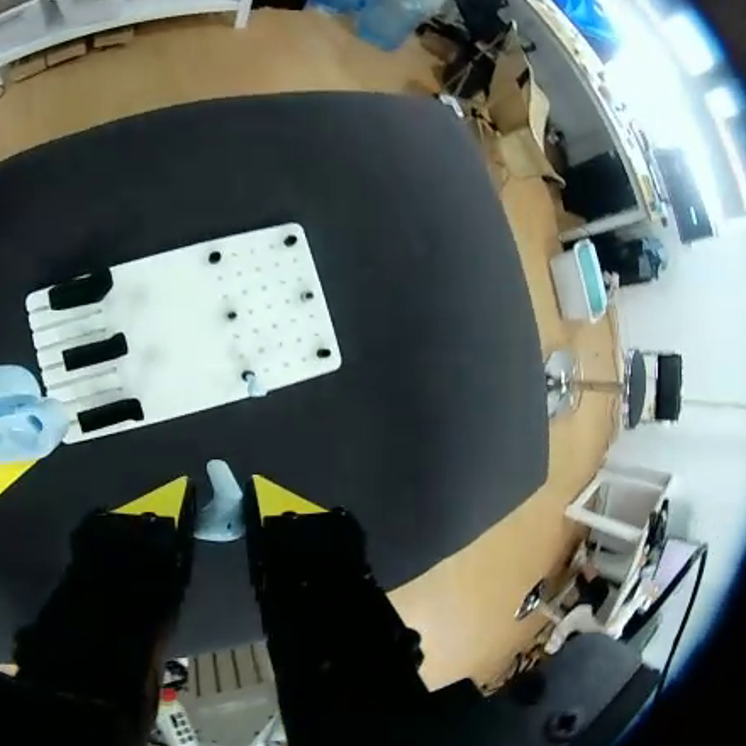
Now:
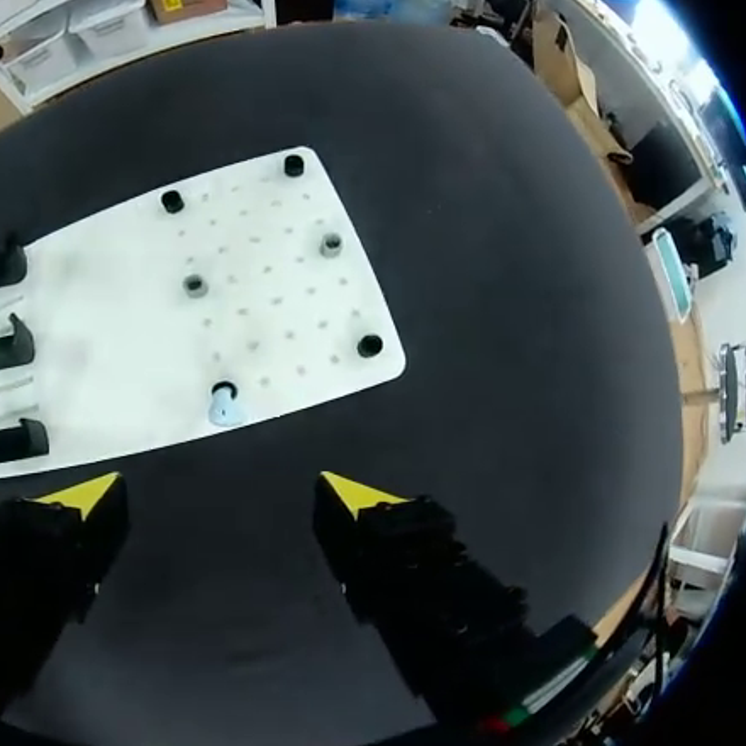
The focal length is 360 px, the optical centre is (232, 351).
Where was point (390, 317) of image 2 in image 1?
[335, 338]
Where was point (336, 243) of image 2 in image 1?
[310, 295]
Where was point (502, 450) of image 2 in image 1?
[394, 411]
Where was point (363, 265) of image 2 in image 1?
[323, 307]
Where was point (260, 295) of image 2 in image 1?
[265, 321]
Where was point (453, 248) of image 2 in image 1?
[376, 295]
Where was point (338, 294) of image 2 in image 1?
[308, 323]
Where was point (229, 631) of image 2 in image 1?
hidden
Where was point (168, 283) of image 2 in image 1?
[212, 311]
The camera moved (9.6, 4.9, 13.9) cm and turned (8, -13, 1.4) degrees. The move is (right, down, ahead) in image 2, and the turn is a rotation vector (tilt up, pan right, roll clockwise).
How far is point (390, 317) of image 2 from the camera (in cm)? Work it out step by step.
In image 1: (335, 338)
Lens distortion: too large to triangulate
Estimated depth ≈ 18.6 cm
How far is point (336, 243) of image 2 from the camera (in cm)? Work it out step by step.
In image 1: (310, 295)
Lens distortion: too large to triangulate
Estimated depth ≈ 18.9 cm
